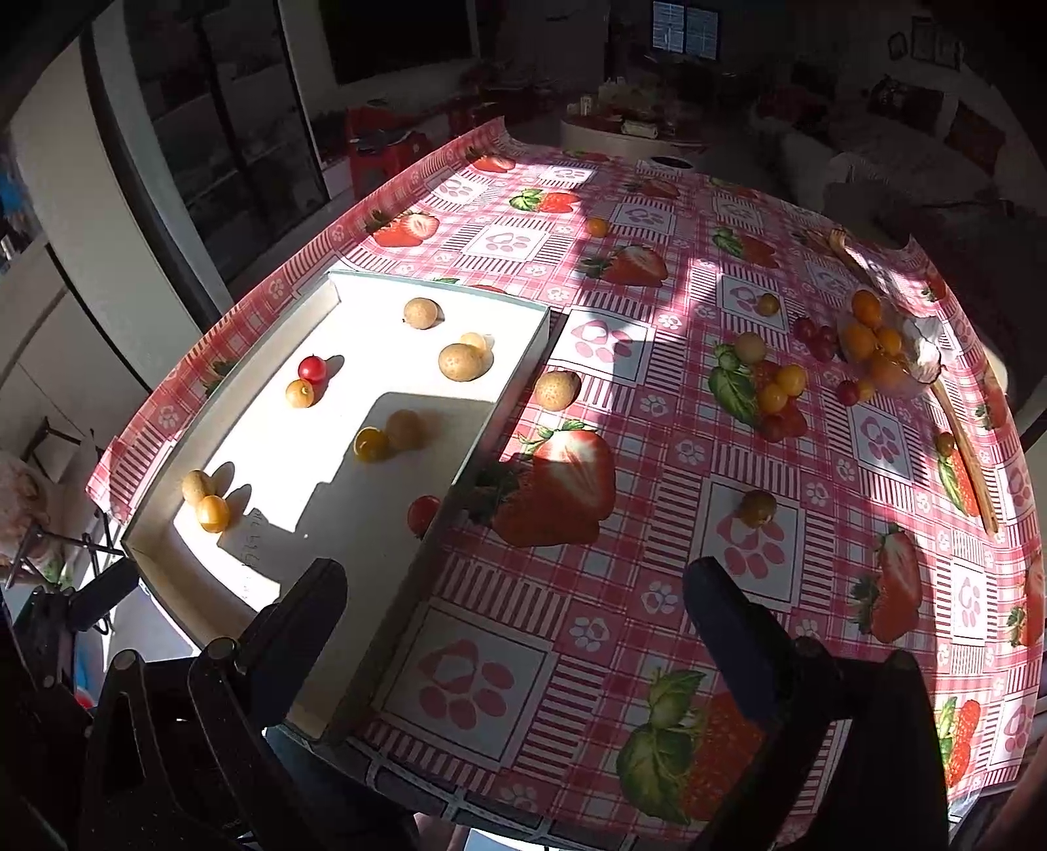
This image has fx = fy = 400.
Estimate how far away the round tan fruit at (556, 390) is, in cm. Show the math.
Physical size ≈ 2.8 cm
Edges: (534, 390), (580, 390)
Size in the image = 580 − 534 = 46 px
Depth = focal length × physical size / size in the image = 400 × 2.8 / 46 = 24.3 cm
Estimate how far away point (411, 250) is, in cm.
38.0
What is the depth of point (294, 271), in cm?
31.1
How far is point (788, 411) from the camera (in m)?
0.24
